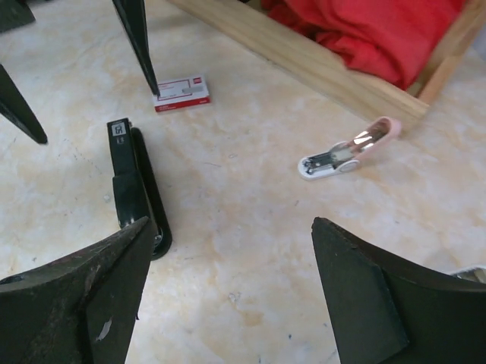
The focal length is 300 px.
In the comparison of the red-and-white box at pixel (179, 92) and the stapler at pixel (343, 158), the gripper's nearest is the stapler.
